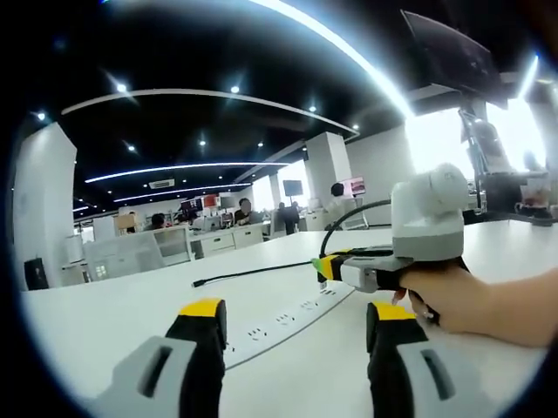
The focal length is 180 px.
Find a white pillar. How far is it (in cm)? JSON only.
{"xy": [328, 165], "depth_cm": 418.9}
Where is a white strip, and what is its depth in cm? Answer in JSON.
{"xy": [248, 343], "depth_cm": 16.4}
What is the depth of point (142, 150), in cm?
293.4
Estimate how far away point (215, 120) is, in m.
3.002
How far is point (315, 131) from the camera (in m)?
4.429
